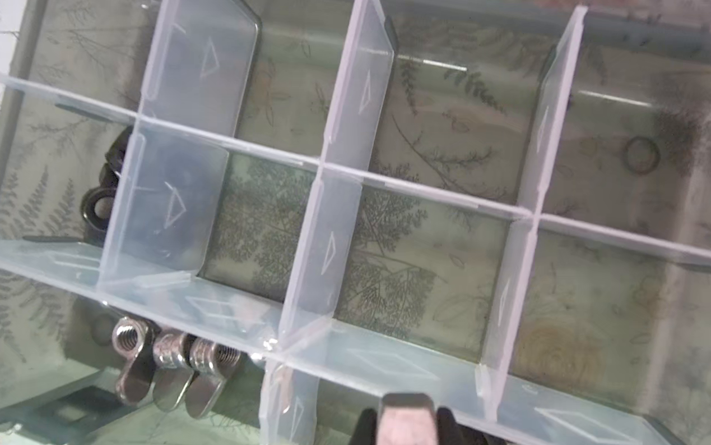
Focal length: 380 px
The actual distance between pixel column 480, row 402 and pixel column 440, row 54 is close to 140 mm.
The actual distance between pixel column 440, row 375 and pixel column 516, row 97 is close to 119 mm.
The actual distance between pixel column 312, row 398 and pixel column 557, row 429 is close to 101 mm.
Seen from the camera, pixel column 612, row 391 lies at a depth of 150 mm.
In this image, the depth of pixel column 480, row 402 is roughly 124 mm.
